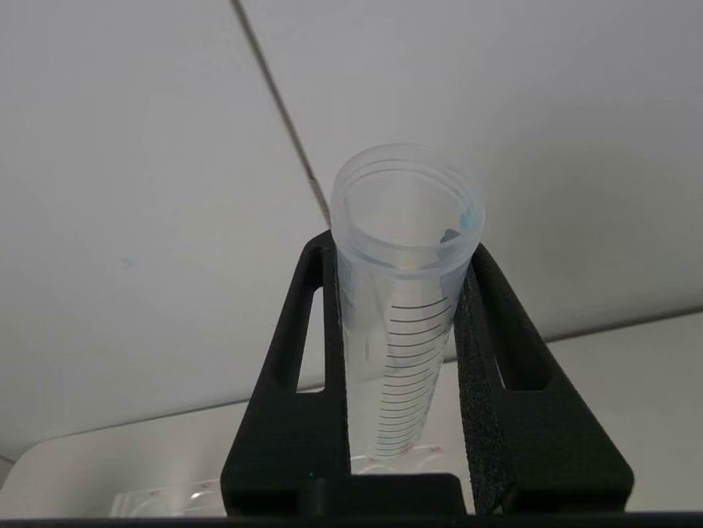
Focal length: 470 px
1. At what distance from the camera does the spot at pixel <699, 147> appear?
[A] 5.6 cm
[B] 12.3 cm
[C] 59.4 cm
[D] 27.0 cm
D
2. Find the distance between the empty graduated test tube seen at <399, 308> and the camera.
[A] 6.5 cm
[B] 3.9 cm
[C] 10.9 cm
[D] 18.2 cm
C
3. I'm checking: the spot at pixel <589, 195> further than 15 cm from the camera?
[A] No
[B] Yes
B
4. Which one is closer to the lens, the spot at pixel <522, 445> or the spot at pixel <686, 396>, in this image?
[A] the spot at pixel <522, 445>
[B] the spot at pixel <686, 396>
A
5. distance camera the spot at pixel <622, 281>
[A] 34.9 cm
[B] 61.9 cm
[C] 19.6 cm
[D] 109.9 cm
A
6. Give the depth of the spot at pixel <468, 127> relative to the camera.
[A] 25.8 cm
[B] 12.2 cm
A
7. I'd like to know the distance between the empty graduated test tube seen at <399, 308> and the spot at pixel <370, 75>.
[A] 76.4 cm
[B] 164.4 cm
[C] 16.5 cm
[D] 35.5 cm
C
8. Tell me the distance between the camera and the spot at pixel <370, 75>.
[A] 46.5 cm
[B] 91.5 cm
[C] 180.0 cm
[D] 23.6 cm
D
